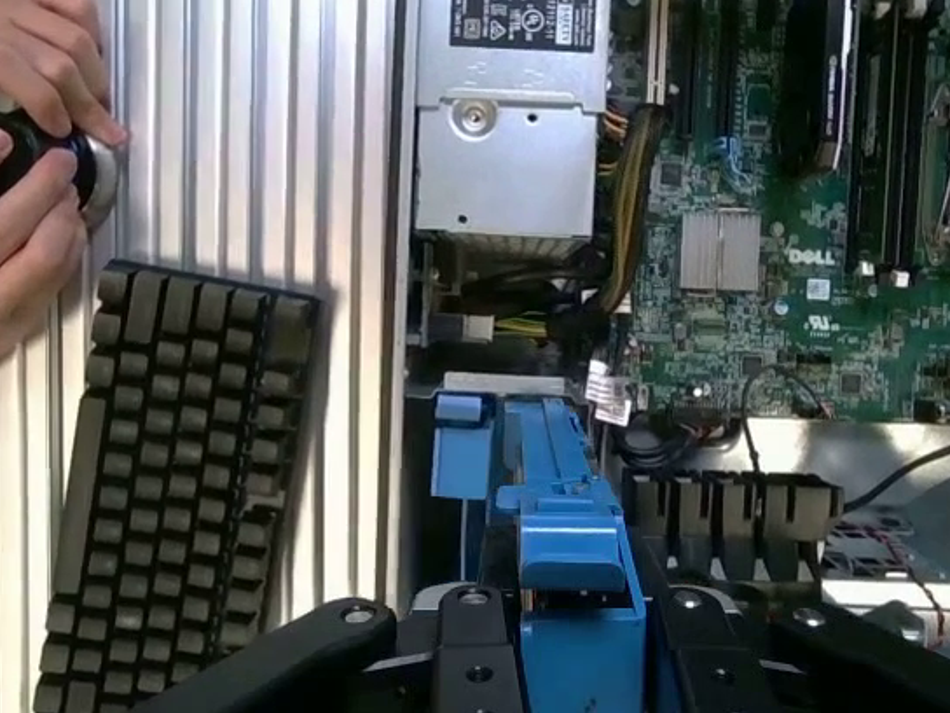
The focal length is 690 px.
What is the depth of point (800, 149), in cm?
34.0
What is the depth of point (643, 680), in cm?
11.0
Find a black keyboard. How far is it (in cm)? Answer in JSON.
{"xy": [196, 364], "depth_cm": 38.3}
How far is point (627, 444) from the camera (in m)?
0.39
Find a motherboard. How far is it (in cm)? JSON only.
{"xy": [856, 219], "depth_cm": 38.4}
